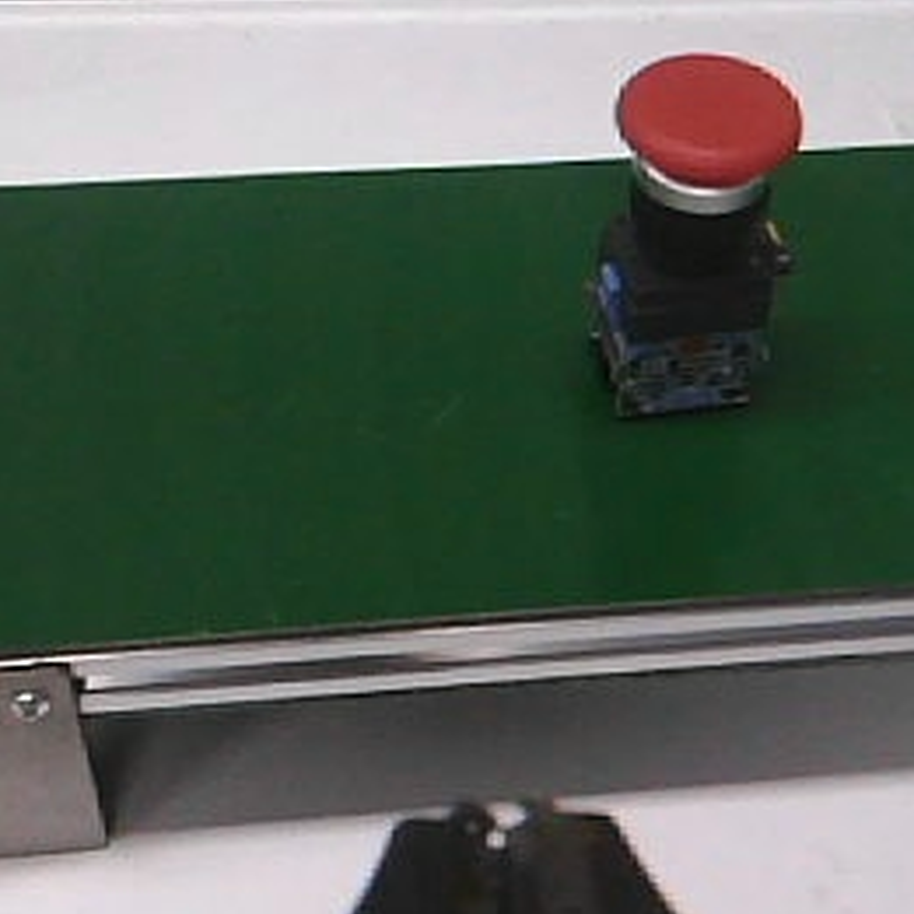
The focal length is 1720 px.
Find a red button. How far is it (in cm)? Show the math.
Position in the image: (705, 124)
Opposite edges: (618, 126), (803, 126)
Apparent span = 803 - 618 = 185 px
True span ~ 3.8 cm
Distance from the camera = focal length * true span / apparent span = 1720 * 3.8 / 185 = 35.3 cm
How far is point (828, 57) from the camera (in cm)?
62.1
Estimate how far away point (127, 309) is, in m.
0.41
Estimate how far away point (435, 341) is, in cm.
41.2
